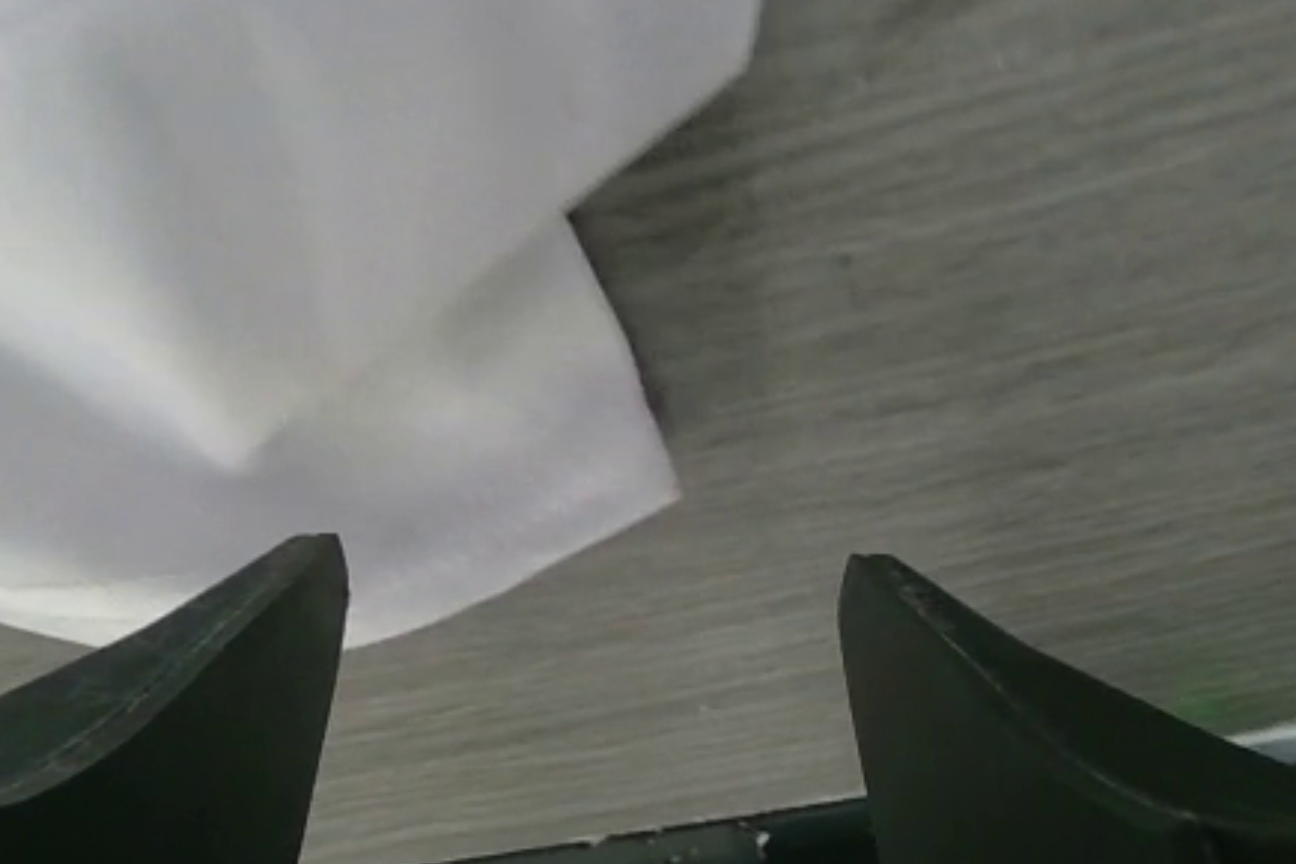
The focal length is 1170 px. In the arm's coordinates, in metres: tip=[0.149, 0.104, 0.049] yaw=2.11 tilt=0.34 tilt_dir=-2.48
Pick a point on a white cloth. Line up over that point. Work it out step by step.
White cloth: pixel (144, 87)
Where the gripper would land: (602, 427)
Offset right in the picture: about -0.062 m
Offset up in the picture: about 0.052 m
Picture right, in the arm's axes = (cos(yaw), sin(yaw)) = (cos(2.11), sin(2.11)) = (-0.513, 0.858)
Picture up, in the arm's axes = (-sin(yaw), cos(yaw)) = (-0.858, -0.513)
Move = offset right * picture right + offset up * picture up = -0.062 * (-0.513, 0.858) + 0.052 * (-0.858, -0.513) = (-0.013, -0.080) m
New position = tip + move = (0.149, 0.104) + (-0.013, -0.080) = (0.136, 0.024) m
Distance to move = sqrt((-0.013)^2 + (-0.080)^2) = 0.081 m
Lined up before moving (within 0.02 m)? 0.081 >= 0.02, so no
